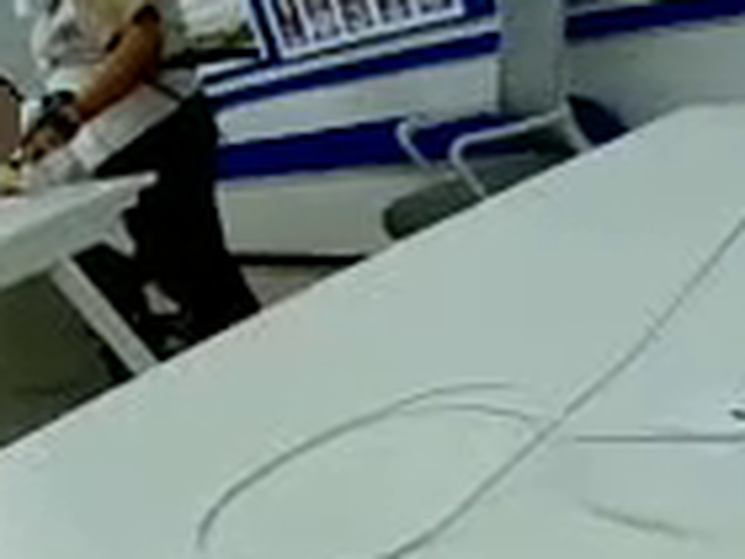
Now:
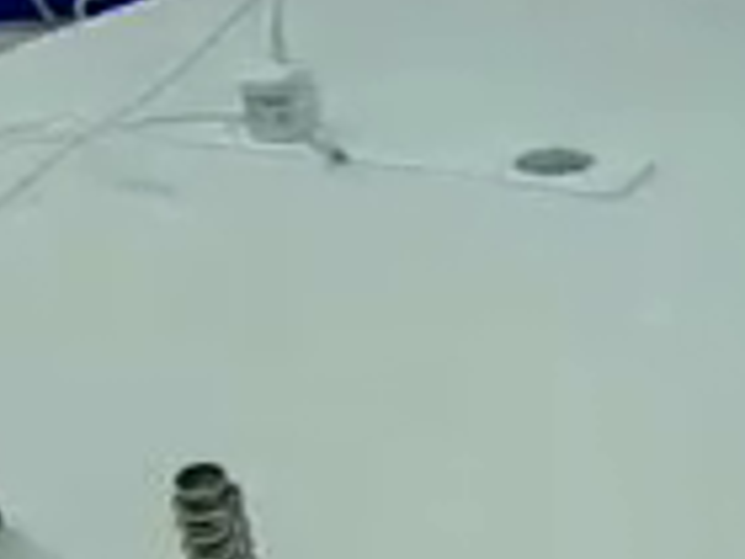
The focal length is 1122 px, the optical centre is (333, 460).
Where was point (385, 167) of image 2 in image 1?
out of view
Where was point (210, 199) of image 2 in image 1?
out of view
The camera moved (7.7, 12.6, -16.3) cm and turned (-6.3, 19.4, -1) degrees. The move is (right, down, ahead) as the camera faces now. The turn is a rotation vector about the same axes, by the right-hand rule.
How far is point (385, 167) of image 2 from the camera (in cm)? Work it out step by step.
In image 1: out of view, so can't triangulate
Depth by eye ≈ 55.6 cm
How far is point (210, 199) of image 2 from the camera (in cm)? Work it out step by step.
In image 1: out of view, so can't triangulate
Depth by eye ≈ 55.4 cm
